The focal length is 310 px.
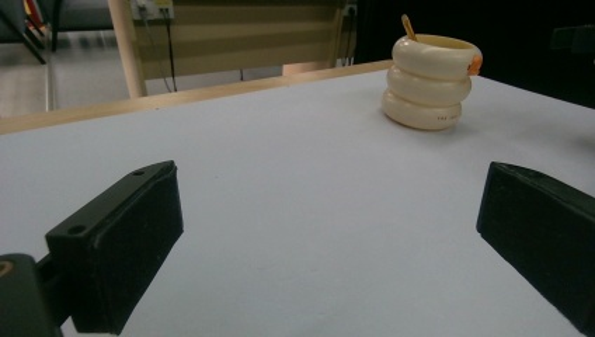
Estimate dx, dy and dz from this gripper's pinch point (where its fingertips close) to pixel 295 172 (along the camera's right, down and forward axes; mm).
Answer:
(-12, 1, 183)

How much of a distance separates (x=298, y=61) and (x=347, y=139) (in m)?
1.699

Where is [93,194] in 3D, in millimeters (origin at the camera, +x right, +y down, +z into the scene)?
(-167, 21, 248)

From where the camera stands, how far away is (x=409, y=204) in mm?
267

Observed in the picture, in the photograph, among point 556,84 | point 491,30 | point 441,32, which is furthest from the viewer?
point 441,32

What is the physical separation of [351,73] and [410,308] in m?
0.536

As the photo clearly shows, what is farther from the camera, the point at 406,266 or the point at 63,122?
the point at 63,122

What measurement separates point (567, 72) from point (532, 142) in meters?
0.662

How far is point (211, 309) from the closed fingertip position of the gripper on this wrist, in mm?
120

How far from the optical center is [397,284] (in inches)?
7.83

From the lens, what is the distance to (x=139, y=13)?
131.8cm

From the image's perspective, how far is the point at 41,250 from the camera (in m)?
0.200

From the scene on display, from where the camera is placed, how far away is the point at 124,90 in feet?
7.342

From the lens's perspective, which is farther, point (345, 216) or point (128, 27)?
point (128, 27)

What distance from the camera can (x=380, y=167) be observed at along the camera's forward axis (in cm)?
31.1

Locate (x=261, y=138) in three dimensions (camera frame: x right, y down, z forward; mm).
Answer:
(-41, -34, 345)

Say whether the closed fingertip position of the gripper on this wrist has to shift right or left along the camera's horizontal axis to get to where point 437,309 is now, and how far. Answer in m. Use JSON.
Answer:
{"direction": "right", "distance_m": 0.076}

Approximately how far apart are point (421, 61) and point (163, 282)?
1.101 ft

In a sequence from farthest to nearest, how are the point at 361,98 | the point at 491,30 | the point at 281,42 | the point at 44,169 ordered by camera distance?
the point at 281,42 → the point at 491,30 → the point at 361,98 → the point at 44,169

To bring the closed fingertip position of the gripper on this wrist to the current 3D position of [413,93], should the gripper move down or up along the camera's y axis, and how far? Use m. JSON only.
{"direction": "up", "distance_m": 0.093}

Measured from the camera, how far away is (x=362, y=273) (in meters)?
0.205

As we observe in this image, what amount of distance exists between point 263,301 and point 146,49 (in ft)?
5.035

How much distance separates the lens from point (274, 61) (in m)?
1.836

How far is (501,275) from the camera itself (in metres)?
0.209

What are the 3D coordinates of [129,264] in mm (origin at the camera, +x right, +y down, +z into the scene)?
(-38, 22, 69)

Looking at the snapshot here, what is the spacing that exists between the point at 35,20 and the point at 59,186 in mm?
3981

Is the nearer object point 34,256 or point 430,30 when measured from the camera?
point 34,256
